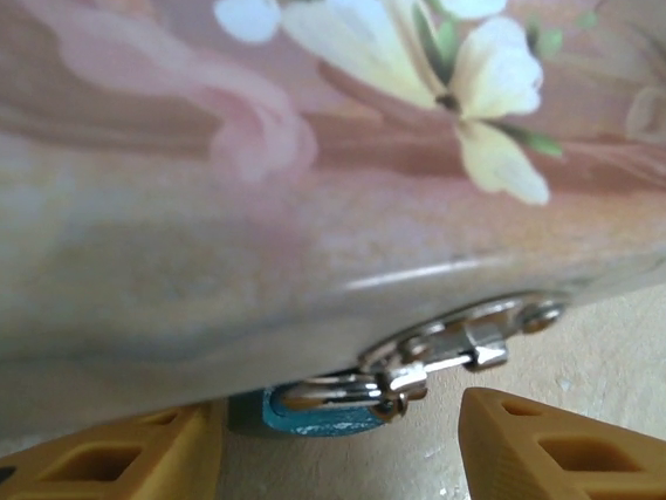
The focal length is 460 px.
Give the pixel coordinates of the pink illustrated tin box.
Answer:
(255,165)

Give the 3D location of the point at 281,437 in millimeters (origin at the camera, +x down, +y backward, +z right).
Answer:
(43, -105, -12)

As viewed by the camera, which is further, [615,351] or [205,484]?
[615,351]

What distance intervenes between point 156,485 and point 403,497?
67mm

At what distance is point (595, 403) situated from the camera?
140mm

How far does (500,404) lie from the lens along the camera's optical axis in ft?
0.270

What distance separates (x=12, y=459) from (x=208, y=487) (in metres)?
0.035

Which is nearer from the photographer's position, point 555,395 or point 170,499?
point 170,499

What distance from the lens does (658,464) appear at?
62mm

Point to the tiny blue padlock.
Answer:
(314, 412)

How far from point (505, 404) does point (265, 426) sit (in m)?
0.053

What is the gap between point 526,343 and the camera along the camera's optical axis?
5.46 inches

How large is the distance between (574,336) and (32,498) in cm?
14.6

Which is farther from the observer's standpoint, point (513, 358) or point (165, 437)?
point (513, 358)

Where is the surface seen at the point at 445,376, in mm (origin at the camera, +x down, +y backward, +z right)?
(35, -125, 31)

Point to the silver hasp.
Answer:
(466, 347)

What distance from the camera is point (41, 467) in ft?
0.213

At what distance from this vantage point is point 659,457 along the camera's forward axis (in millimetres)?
64

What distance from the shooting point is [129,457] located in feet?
0.236

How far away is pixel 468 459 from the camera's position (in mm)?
90
